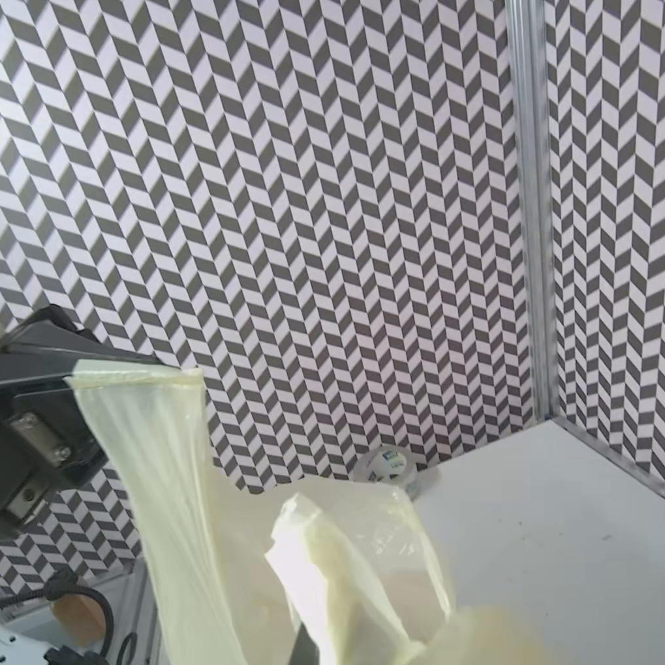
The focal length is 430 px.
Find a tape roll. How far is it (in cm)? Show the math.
Position in the image: (387, 466)
Edges: (359, 459), (418, 476)
Span in the image = √((418 - 359)² + (476 - 459)²) = 61 px
Physical span ≈ 10.1 cm
Distance from the camera = focal length · physical span / span in the image = 430 · 10.1 / 61 = 71.2 cm
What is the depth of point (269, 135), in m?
0.58
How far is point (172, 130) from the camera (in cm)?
55.4
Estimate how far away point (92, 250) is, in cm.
58.5
